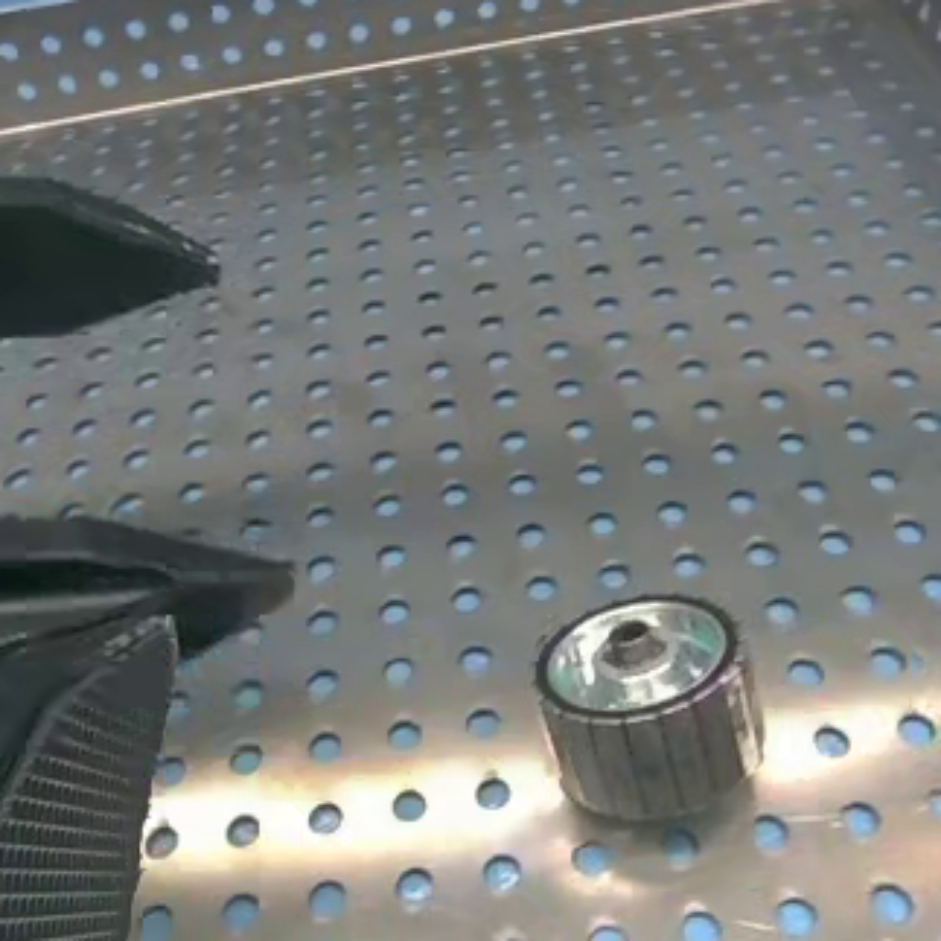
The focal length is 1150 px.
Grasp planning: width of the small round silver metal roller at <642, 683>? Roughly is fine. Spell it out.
Three centimetres.
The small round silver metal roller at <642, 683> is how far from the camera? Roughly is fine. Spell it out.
Eighteen centimetres.
